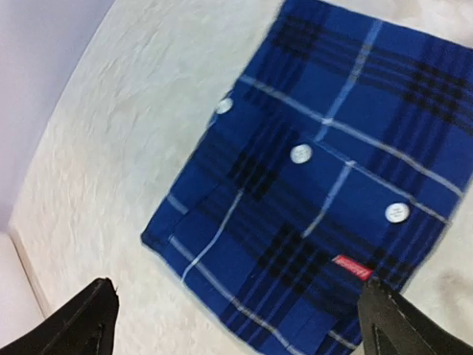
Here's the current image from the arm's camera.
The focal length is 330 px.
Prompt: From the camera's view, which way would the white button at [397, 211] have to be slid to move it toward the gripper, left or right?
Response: Left.

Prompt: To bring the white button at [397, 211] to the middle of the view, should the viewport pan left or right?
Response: Right.

